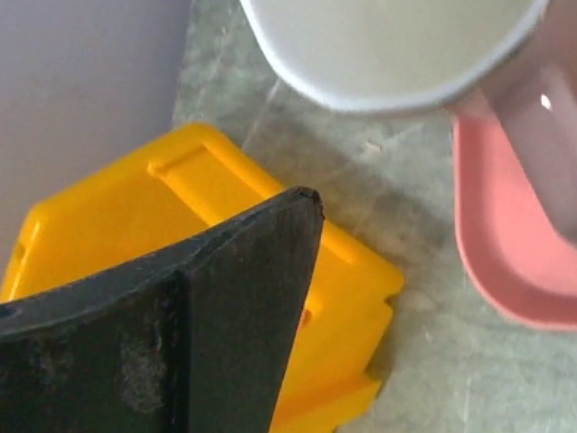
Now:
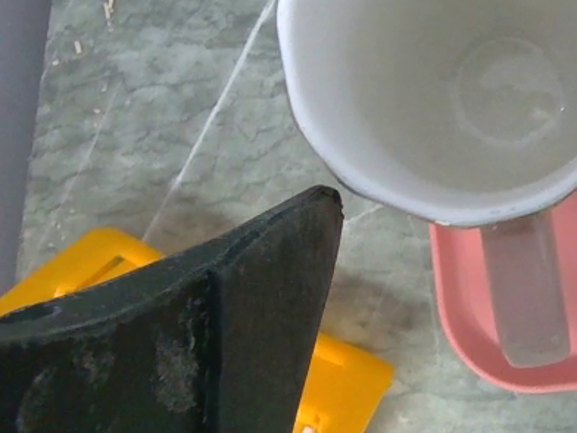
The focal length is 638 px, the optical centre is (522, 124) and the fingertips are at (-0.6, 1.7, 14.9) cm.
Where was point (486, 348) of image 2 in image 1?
[505, 278]
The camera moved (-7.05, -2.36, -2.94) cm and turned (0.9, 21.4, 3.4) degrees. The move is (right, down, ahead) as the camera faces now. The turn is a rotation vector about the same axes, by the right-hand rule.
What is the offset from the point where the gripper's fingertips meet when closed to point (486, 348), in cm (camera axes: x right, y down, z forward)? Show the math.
Same point in image 1: (505, 278)
Lens distortion: small
With the camera's turn undone = (505, 278) rotated by (-0.9, -21.4, -3.4) degrees = (263, 310)
Shift in x = 263 − 486 = -223 px
Pixels from centre = 263 − 522 = -259 px
Depth = (focal length × move right − pixels from centre × move ahead) / shift = (638 × (-7.05) − (-259) × (-2.94)) / (-223) = (-4497.9 − 761.46) / (-223) = -5259.36 / (-223) = 23.6 cm
Right of the camera = (x − centre x) × depth / focal length = (486 − 522) × 23.6 / 638 = -1.3 cm
Down from the camera = (y − centre y) × depth / focal length = (348 − 124) × 23.6 / 638 = 8.3 cm
Offset = (right, down, depth) − fingertips = (-1.3, 8.3, 23.6) − (-0.6, 1.7, 14.9) = (-0.7, 6.6, 8.7) cm
Between the fingers? no
